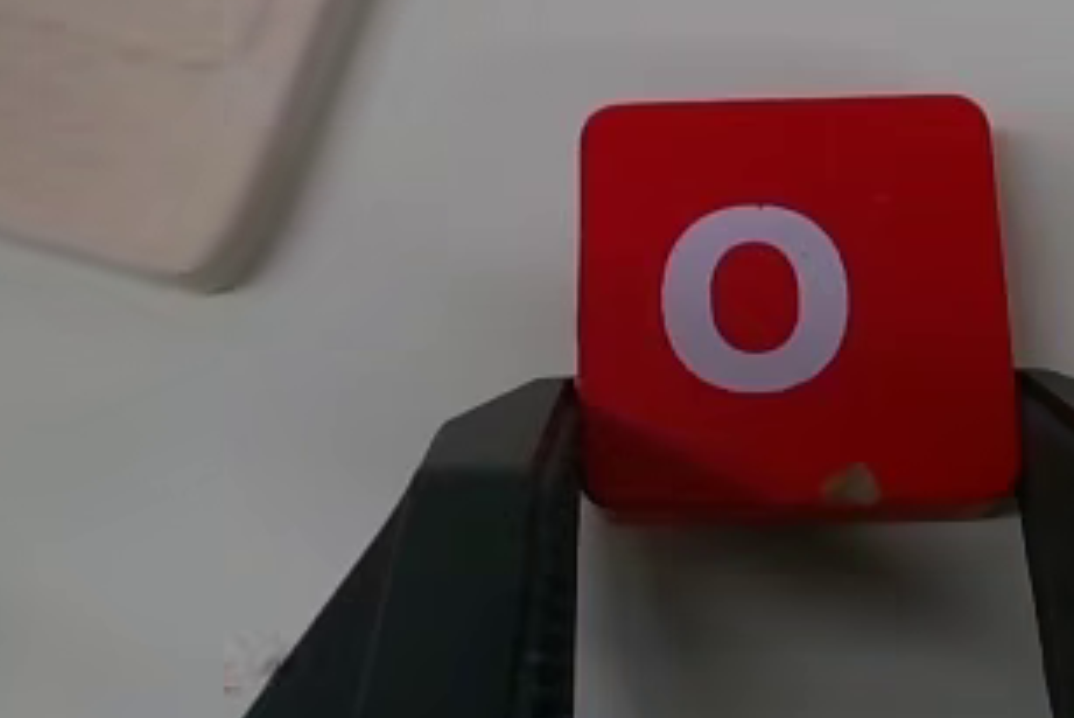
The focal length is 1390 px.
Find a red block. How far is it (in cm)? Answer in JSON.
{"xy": [792, 267], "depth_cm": 9.9}
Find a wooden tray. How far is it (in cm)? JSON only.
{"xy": [47, 12], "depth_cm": 13.0}
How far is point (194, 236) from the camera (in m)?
0.123
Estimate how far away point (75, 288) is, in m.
0.126
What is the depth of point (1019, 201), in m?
0.117
